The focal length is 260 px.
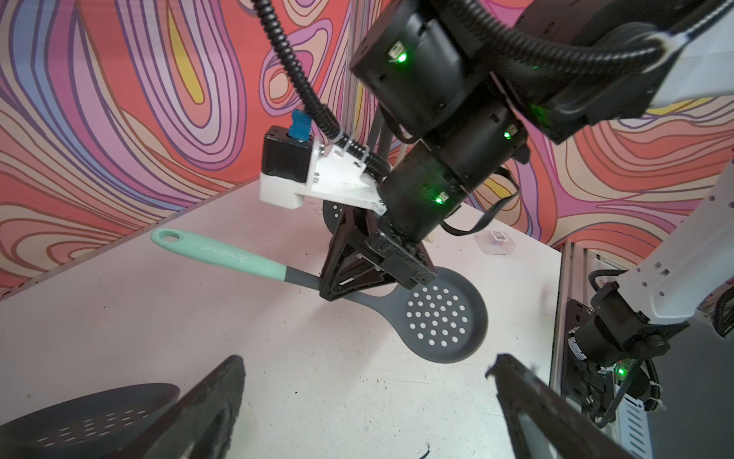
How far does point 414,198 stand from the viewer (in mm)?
186

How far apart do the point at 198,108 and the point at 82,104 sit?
0.542 feet

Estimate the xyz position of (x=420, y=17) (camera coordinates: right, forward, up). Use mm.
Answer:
(27, 132, 100)

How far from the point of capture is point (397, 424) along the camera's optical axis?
334 millimetres

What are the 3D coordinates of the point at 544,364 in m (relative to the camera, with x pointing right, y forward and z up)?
(0.290, 0.423, -0.215)

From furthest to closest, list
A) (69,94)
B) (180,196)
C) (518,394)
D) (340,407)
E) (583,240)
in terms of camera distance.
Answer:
(583,240) > (180,196) > (69,94) > (340,407) > (518,394)

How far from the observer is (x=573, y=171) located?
597 mm

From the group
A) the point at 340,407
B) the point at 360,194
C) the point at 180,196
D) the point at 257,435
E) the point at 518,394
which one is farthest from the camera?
the point at 180,196

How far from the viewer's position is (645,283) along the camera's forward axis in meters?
0.33

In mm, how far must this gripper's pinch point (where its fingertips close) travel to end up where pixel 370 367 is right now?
318

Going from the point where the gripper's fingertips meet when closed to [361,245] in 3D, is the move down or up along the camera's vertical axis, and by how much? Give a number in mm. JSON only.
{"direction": "up", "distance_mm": 35}

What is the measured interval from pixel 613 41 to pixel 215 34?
0.59 m

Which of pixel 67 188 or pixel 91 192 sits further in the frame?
pixel 91 192

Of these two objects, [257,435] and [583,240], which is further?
[583,240]

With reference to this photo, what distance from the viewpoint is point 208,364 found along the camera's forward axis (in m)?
0.35

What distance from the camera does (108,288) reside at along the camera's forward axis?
39.7 centimetres

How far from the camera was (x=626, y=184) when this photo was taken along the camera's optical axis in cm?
55.5

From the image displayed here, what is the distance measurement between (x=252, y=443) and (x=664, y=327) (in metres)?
0.54

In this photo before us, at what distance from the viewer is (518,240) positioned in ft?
2.09

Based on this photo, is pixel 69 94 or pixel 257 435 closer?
pixel 257 435

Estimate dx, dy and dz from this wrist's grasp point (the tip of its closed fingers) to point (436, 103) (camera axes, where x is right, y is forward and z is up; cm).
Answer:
(4.0, 5.6, 11.8)

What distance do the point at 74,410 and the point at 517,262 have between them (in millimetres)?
686

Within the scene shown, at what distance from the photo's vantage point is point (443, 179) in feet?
0.59

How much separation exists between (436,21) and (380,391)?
1.274 ft

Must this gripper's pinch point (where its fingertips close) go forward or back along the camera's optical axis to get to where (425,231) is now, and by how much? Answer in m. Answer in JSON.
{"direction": "forward", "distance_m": 0.103}

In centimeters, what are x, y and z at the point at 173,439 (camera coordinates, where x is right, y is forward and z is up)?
(-4.8, 6.2, -4.9)
